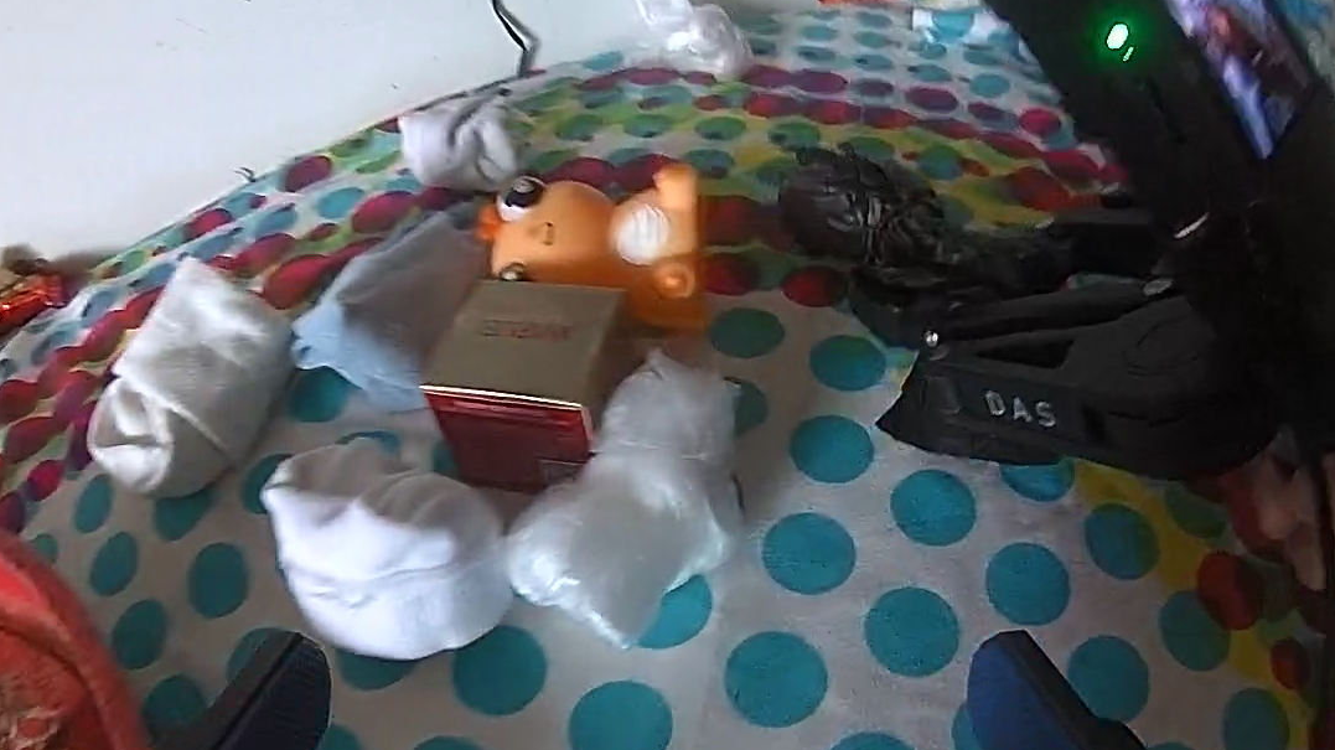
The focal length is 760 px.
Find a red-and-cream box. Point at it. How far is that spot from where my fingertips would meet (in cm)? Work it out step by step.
Where the fingertips would meet: pixel (647, 617), depth: about 13.1 cm
Red-and-cream box: pixel (524, 368), depth: about 18.8 cm
Forward = object depth - fingertip depth = 18.8 - 13.1 = 5.7 cm
Right of the fingertips: about -3.1 cm
Down from the fingertips: about -4.7 cm
Total distance = sqrt(forward^2 + right^2 + down^2) = sqrt(5.7^2 + (-3.1)^2 + (-4.7)^2) = 8.0 cm
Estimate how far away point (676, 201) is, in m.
0.22
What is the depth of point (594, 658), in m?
0.18
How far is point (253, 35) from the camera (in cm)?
31.3
